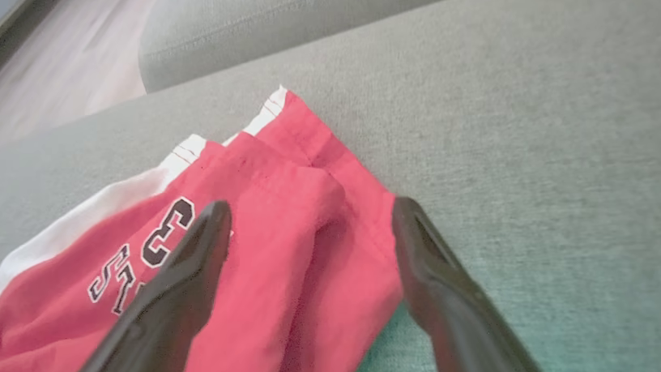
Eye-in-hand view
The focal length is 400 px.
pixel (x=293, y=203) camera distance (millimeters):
155
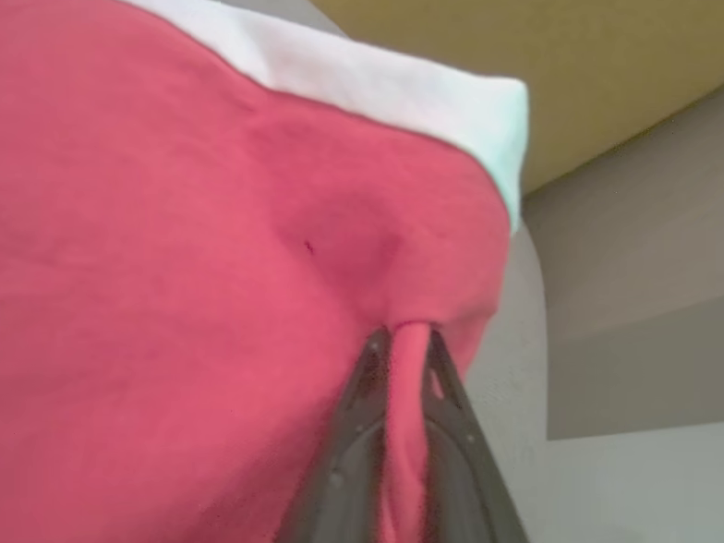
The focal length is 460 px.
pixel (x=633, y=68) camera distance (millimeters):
342
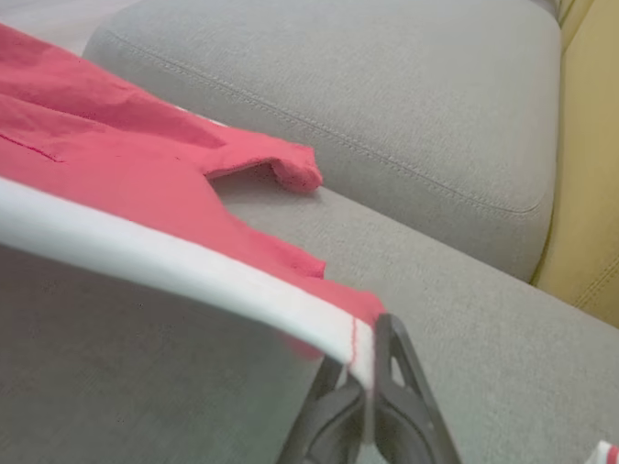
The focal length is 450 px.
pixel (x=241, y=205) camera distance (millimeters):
275
